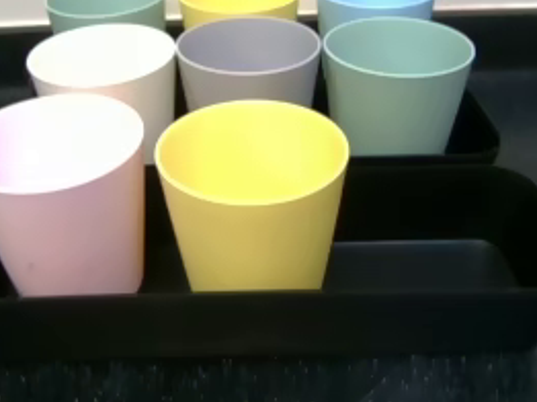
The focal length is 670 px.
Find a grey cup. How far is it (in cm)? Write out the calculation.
Location: (249, 56)
Opposite edges: (179, 65), (319, 59)
Apparent span = sqrt((319 - 179)^2 + (65 - 59)^2) = 140 px
Physical span: about 7.0 cm
Depth = focal length * physical span / apparent span = 670 * 7.0 / 140 = 33.5 cm
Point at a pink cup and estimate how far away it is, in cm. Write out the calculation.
Location: (48, 156)
Opposite edges: (49, 97), (49, 294)
Apparent span = 294 - 97 = 197 px
Physical span: about 8.6 cm
Depth = focal length * physical span / apparent span = 670 * 8.6 / 197 = 29.2 cm
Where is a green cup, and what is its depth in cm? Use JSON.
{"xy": [398, 58], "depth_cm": 36.0}
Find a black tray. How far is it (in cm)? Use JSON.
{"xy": [453, 265], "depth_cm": 33.1}
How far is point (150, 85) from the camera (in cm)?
32.9
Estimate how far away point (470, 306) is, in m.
0.27
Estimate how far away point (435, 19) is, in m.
0.48
